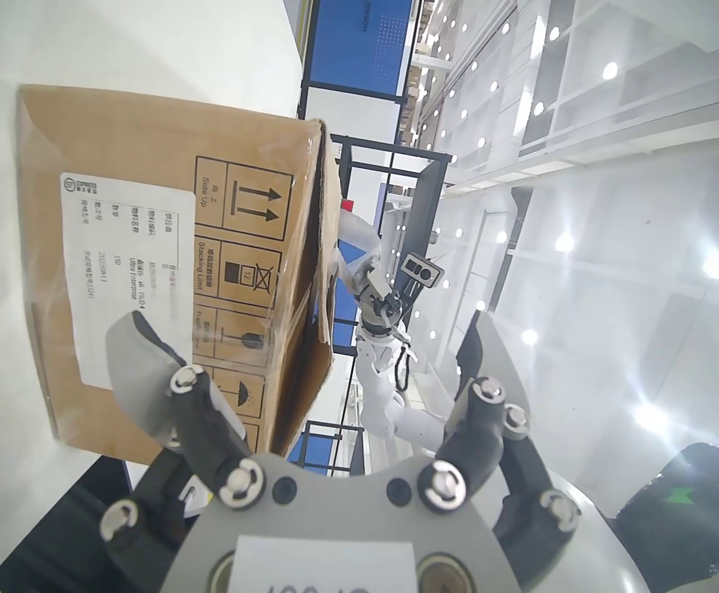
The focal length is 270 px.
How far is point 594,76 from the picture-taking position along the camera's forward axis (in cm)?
324.4

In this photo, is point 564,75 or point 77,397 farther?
point 564,75

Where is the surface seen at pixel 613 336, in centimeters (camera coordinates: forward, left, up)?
(338.6, -360.5, -47.2)

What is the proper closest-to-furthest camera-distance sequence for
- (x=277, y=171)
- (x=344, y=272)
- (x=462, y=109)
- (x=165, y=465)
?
(x=165, y=465), (x=277, y=171), (x=344, y=272), (x=462, y=109)

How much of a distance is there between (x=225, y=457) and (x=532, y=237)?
5641 millimetres

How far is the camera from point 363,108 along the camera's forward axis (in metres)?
2.69

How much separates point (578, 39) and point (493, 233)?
10.127ft

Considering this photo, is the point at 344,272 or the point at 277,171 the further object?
the point at 344,272

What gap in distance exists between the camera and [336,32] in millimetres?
2501

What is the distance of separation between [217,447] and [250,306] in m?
0.09

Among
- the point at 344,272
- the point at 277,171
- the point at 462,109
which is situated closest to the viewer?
the point at 277,171

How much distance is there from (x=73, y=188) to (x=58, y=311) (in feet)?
0.25

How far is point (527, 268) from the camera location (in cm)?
456.8

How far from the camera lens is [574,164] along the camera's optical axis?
3808 millimetres

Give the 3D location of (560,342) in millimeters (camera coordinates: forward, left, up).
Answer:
(3979, -3321, -626)

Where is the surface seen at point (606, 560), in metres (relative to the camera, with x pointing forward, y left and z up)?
(0.301, -0.348, -0.343)

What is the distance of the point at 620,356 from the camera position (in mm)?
3299

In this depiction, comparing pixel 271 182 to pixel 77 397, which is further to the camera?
pixel 77 397

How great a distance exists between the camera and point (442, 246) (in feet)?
21.22

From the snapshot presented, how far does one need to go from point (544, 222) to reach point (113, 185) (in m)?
5.56

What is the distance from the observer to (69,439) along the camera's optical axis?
0.18 metres

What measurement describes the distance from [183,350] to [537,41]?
6.46m

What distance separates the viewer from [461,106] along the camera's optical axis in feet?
18.49
